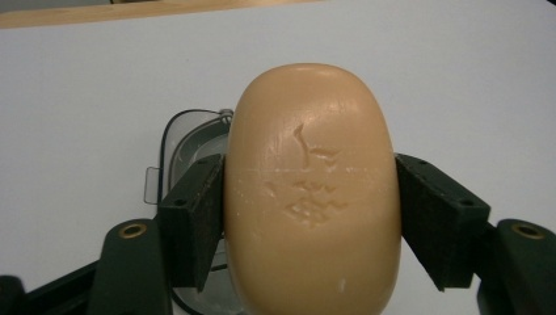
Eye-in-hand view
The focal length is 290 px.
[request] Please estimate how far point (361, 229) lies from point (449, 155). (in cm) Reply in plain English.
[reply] The actual distance between point (361, 229) and point (449, 155) is close to 22.6 cm.
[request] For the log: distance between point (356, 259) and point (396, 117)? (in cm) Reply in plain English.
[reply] The real-world distance between point (356, 259) and point (396, 117) is approximately 23.5 cm.
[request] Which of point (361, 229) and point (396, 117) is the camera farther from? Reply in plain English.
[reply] Of the two, point (361, 229) and point (396, 117), the farther is point (396, 117).
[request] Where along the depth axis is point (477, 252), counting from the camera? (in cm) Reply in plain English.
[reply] Point (477, 252) is at a depth of 6.8 cm.
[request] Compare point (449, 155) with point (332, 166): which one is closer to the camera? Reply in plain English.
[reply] Between point (449, 155) and point (332, 166), the one that comes first in depth is point (332, 166).
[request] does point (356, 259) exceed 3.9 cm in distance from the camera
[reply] yes
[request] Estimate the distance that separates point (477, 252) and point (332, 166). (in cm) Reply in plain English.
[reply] A string stretched from point (477, 252) to point (332, 166) would measure 4.1 cm.
